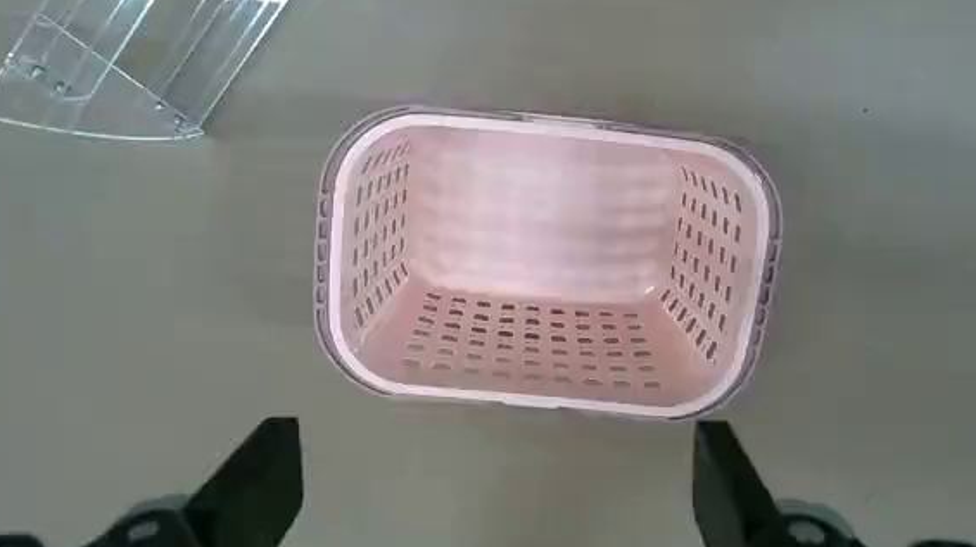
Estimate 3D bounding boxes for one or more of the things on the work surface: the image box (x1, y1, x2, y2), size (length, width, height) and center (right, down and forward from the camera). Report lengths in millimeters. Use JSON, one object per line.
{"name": "pink plastic basket", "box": [316, 109, 781, 419], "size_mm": [292, 197, 177], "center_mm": [42, -26, 521]}

